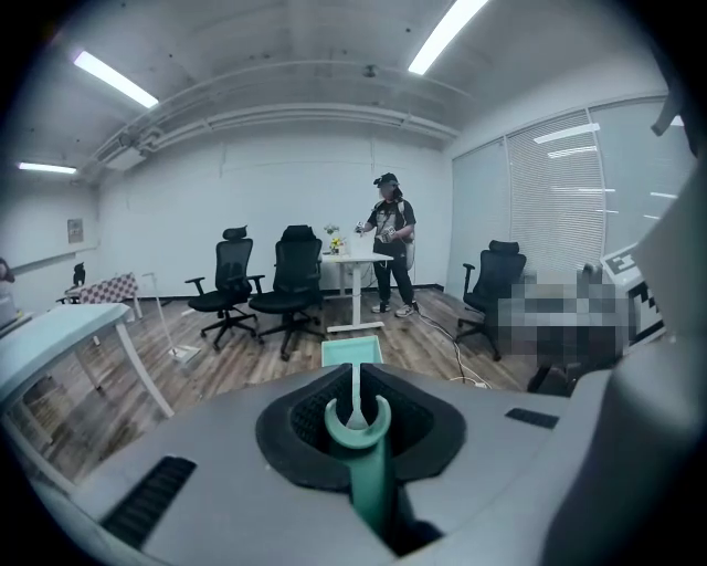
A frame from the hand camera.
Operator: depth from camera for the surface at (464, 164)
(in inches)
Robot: 79.2 in
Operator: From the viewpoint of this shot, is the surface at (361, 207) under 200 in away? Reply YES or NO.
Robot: YES
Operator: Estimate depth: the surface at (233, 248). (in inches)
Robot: 62.9 in
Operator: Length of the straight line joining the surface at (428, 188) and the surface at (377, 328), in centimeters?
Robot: 256.9 cm
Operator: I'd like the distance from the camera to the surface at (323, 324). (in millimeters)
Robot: 1803 mm
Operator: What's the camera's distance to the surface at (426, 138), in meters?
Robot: 2.358 m
